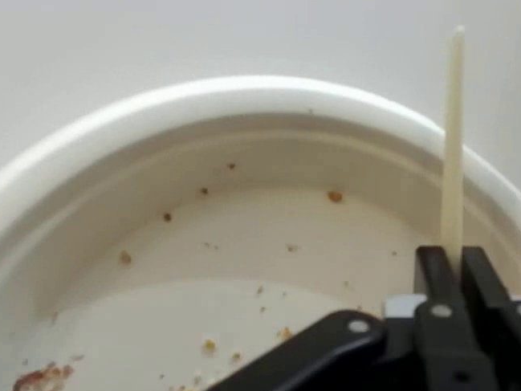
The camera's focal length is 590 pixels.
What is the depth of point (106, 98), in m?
0.177
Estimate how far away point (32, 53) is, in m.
0.172
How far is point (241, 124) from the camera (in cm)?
17.5
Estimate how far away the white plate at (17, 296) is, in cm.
15.7
